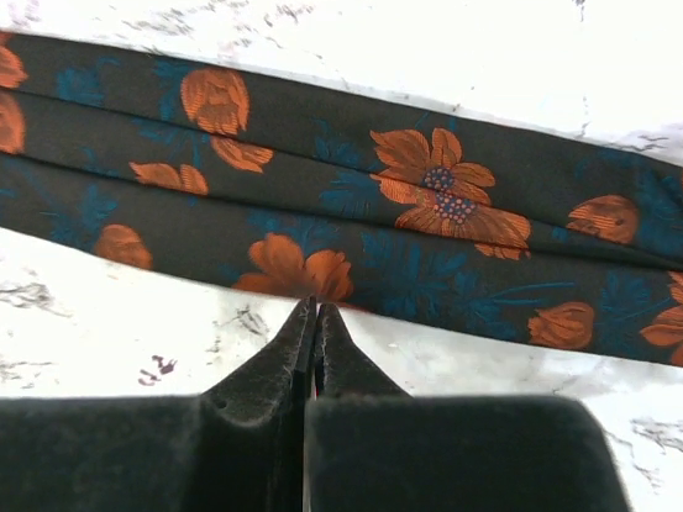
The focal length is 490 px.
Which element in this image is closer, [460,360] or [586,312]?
[586,312]

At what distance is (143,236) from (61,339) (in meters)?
0.071

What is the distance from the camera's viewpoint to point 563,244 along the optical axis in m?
0.154

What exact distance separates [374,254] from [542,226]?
0.054 m

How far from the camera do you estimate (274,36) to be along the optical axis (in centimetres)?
14.8

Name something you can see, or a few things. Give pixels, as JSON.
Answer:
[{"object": "tie", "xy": [435, 199]}]

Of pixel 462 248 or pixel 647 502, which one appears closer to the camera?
pixel 462 248

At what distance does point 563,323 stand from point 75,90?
0.181 m

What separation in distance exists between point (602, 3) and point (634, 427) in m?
0.147

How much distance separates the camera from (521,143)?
0.145m

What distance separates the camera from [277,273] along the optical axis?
0.559ft

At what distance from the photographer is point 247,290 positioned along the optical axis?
7.01 inches

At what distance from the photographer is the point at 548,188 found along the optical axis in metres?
0.148

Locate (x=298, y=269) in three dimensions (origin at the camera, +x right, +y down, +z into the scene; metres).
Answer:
(-0.015, 0.005, 0.168)

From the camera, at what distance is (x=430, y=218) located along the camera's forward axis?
15.6 centimetres

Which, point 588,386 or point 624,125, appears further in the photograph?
point 588,386

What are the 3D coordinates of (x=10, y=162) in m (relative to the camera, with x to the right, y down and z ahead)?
(-0.118, -0.033, 0.170)

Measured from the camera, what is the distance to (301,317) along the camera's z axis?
0.129 m
